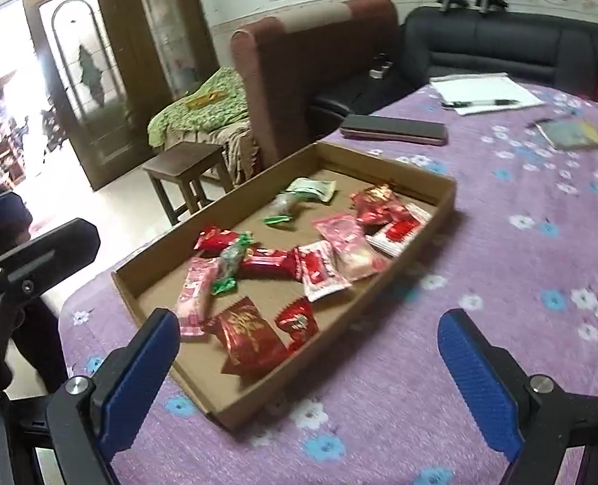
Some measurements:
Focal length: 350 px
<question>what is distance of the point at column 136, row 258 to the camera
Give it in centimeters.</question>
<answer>33.1 centimeters</answer>
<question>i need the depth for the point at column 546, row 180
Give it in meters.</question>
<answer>0.334 meters</answer>
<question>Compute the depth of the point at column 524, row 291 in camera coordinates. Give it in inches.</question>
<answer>9.5 inches</answer>
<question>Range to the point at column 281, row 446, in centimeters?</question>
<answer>19.9 centimeters</answer>
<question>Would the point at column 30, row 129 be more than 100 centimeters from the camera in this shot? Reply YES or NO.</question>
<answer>YES</answer>
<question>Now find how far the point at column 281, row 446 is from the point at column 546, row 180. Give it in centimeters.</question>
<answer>39.5 centimeters</answer>
